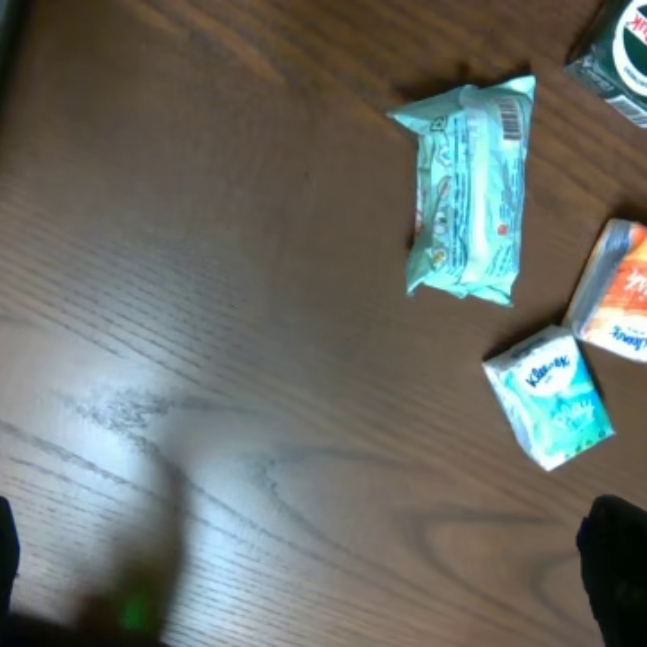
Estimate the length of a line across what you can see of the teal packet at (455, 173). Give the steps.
Real size ≈ 10.8 cm
Opposite edges: (445, 290), (464, 86)
Size in the image = sqrt((464 - 445)^2 + (290 - 86)^2) = 205 px
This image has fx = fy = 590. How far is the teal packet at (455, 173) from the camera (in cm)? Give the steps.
Distance = focal length * real size / size in the image = 590 * 10.8 / 205 = 31.1 cm
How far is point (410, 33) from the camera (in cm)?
32.1
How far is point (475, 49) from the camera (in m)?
0.325
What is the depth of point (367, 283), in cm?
35.0
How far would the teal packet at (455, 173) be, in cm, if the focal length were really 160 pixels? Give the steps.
Distance = focal length * real size / size in the image = 160 * 10.8 / 205 = 8.4 cm
